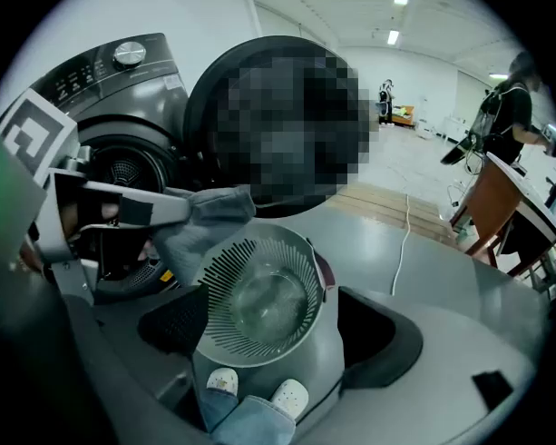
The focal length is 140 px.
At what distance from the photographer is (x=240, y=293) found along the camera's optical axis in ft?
1.676

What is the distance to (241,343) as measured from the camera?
30.6 centimetres

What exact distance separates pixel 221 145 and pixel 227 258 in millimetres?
343

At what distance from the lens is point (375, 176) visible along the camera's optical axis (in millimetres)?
1341

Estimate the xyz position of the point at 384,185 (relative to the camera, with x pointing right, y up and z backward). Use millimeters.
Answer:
(1070, 367, -1160)

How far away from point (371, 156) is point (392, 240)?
72.02 inches

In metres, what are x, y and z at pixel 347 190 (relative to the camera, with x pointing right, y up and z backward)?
(0.577, 0.265, -1.046)

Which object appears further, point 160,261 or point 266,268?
point 266,268

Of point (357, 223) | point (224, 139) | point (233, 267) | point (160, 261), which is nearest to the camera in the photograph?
point (224, 139)

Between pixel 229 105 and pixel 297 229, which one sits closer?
pixel 229 105

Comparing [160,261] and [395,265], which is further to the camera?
[395,265]

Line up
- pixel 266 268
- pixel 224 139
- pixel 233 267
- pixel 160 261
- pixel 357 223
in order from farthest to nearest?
pixel 357 223 > pixel 266 268 > pixel 233 267 > pixel 160 261 > pixel 224 139

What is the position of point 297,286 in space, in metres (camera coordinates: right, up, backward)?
(0.079, -0.251, -0.504)

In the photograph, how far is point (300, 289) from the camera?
1.619 ft

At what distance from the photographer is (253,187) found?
0.301 metres

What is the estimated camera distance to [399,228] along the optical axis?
0.592 meters

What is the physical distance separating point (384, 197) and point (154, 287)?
1435 millimetres

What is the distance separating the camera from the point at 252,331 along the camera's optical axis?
41.4 centimetres

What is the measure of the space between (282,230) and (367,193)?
3.250 ft

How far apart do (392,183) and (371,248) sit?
114.2 cm

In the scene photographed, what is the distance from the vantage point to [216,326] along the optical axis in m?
0.320

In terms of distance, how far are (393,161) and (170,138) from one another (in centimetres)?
250.6

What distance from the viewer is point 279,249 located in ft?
1.418
